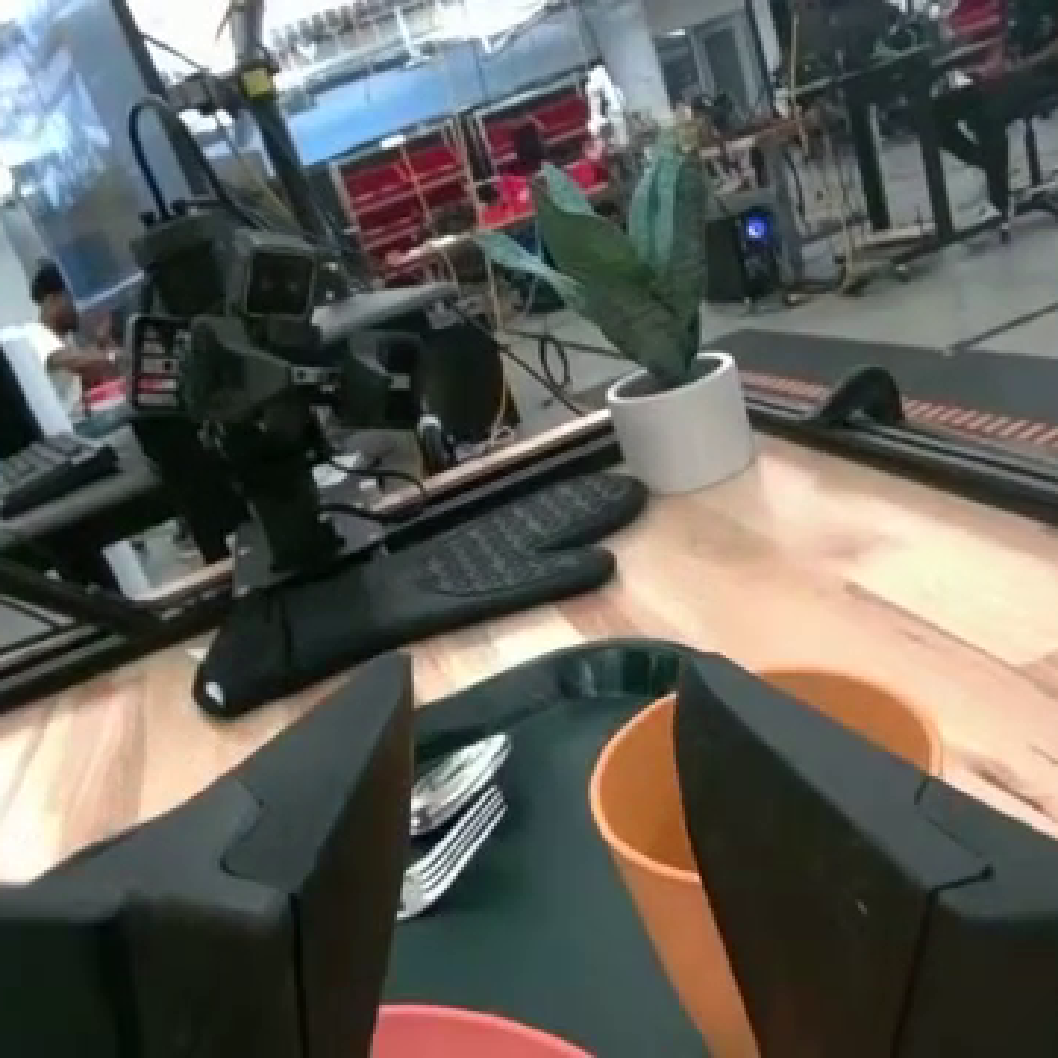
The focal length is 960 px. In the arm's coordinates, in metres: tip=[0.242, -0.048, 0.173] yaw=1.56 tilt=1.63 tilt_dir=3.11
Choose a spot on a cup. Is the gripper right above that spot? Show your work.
Cup: pixel (674, 915)
Where the gripper would land: below the picture
Offset right in the picture ≈ 0.005 m
Offset up in the picture ≈ 0.085 m
Picture right, in the arm's axes = (cos(yaw), sin(yaw)) = (cos(1.56), sin(1.56)) = (0.011, 1.000)
Picture up, in the arm's axes = (-sin(yaw), cos(yaw)) = (-1.000, 0.011)
Move = offset right × picture right + offset up × picture up = 0.005 × (0.011, 1.000) + 0.085 × (-1.000, 0.011) = (-0.085, 0.006) m
Target = tip + move = (0.242, -0.048) + (-0.085, 0.006) = (0.157, -0.042) m
Length of the move = √((-0.085)² + 0.006²) = 0.085 m
Lined up (within 0.02 m)? 0.085 ≥ 0.02, so no
